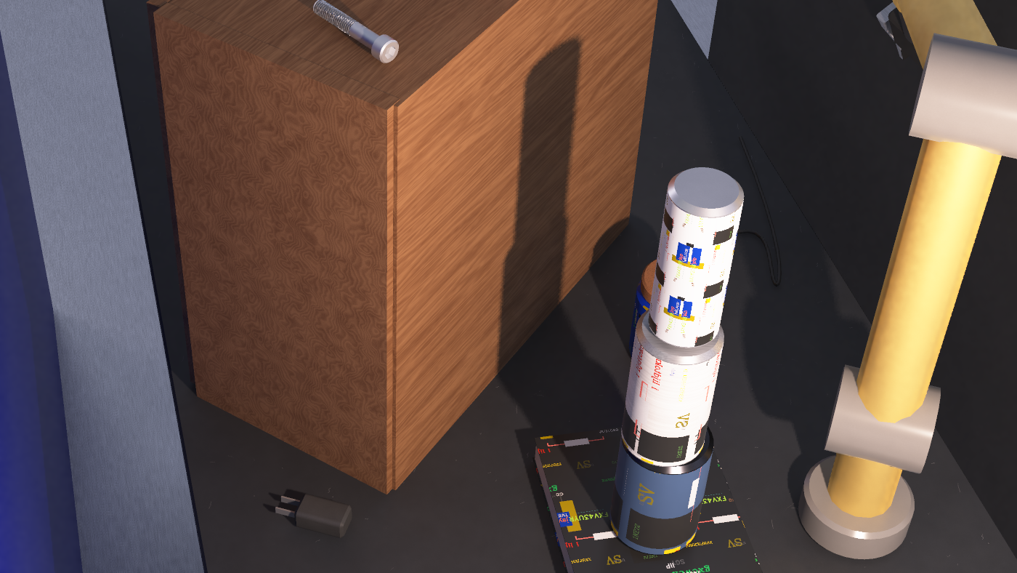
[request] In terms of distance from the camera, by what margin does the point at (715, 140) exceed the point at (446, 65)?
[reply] 0.63 metres
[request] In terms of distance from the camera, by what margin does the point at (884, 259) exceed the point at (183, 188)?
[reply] 0.72 metres
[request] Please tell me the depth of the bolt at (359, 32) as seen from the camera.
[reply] 1.20 metres
